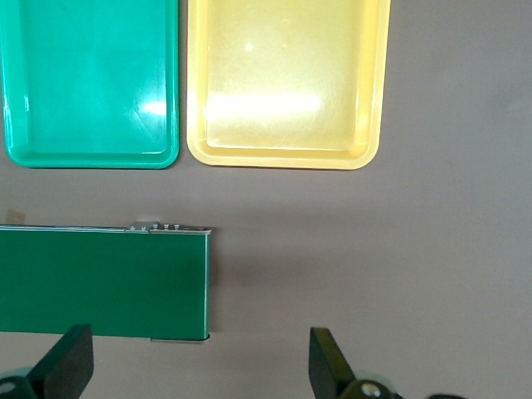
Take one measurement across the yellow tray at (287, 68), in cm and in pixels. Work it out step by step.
Actual size ~ 26.6 cm
Opposite edges: (187, 69), (384, 70)
Size in the image = sqrt((384 - 187)**2 + (70 - 69)**2) = 197 px
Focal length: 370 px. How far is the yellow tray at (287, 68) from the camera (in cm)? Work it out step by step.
Depth = focal length * actual size / size in the image = 370 * 26.6 / 197 = 50.0 cm
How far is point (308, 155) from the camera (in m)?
0.526
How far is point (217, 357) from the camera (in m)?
0.587
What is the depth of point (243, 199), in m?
0.550
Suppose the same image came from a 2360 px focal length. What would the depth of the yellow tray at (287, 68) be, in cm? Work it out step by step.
Depth = focal length * actual size / size in the image = 2360 * 26.6 / 197 = 318.7 cm
